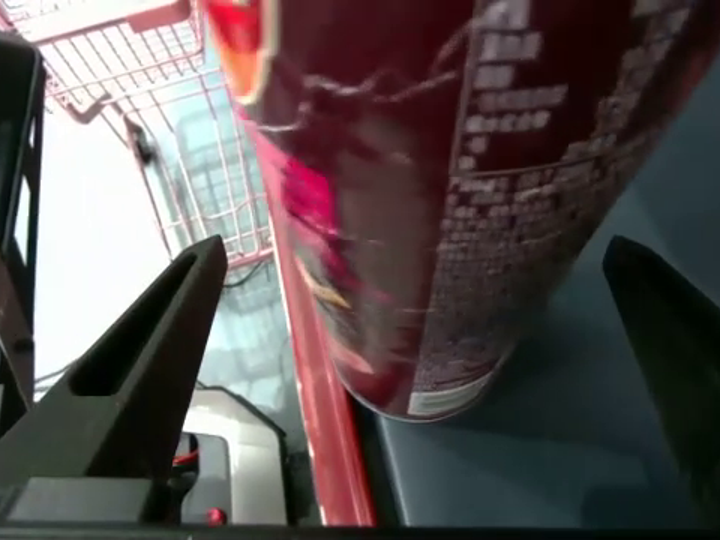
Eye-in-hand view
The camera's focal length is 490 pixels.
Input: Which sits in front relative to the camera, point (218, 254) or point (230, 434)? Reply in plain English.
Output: point (218, 254)
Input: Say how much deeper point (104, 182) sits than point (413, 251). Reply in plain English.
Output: That's about 124.7 cm.
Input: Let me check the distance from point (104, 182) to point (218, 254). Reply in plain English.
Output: The distance is about 139.0 cm.
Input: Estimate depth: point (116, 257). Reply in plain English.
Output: It's roughly 124.5 cm from the lens.
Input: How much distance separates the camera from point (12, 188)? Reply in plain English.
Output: Looks like 37.8 cm.
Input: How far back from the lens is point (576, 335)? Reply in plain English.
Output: Close to 18.8 cm.
